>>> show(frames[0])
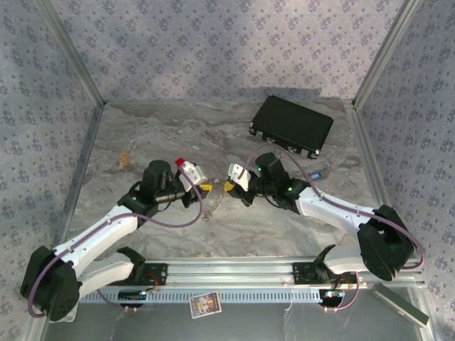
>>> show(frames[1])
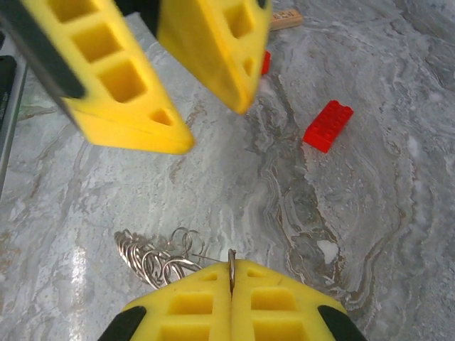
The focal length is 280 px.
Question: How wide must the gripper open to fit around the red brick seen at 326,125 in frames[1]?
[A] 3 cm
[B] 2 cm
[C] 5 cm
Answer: [A]

